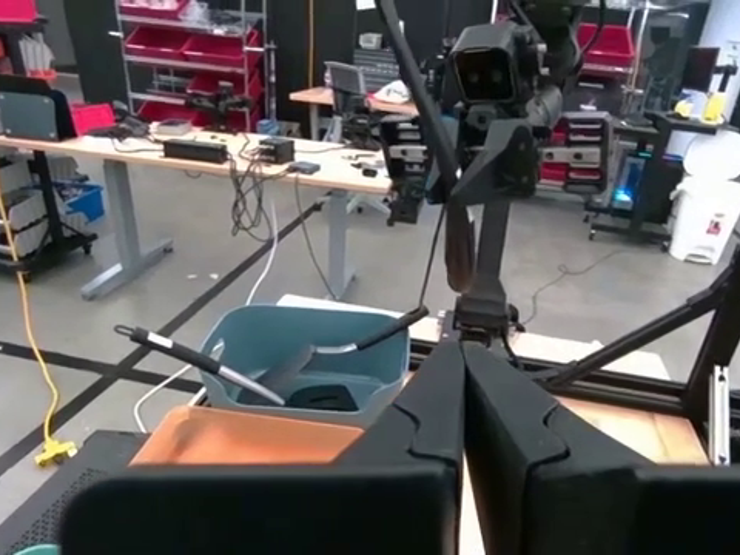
camera distance the surface at 347,196 minus the surface at 526,517	2.5 m
the surface at 181,31 rearward offset from the surface at 655,376	3.9 m
range to the surface at 198,161	2.2 m
depth difference (the surface at 145,370 farther than the surface at 191,457)	1.5 m
